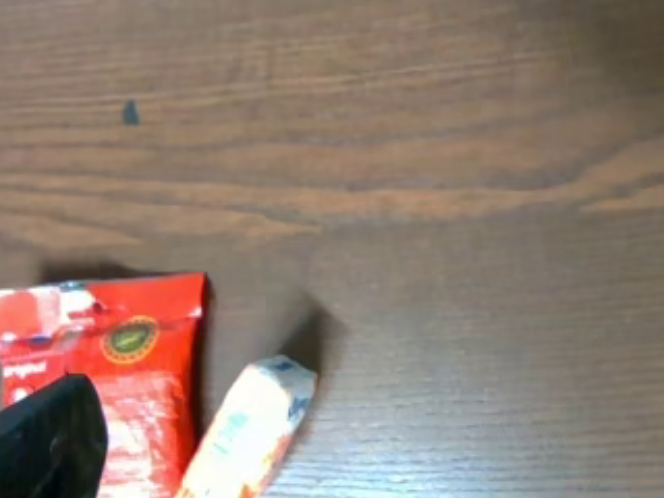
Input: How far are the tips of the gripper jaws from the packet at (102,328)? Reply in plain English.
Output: Straight-line range from the fingertips to the packet at (102,328): 30.5 centimetres.
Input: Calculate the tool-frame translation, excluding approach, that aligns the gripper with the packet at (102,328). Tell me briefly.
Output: Go 16.8 centimetres left and 14.4 centimetres down.
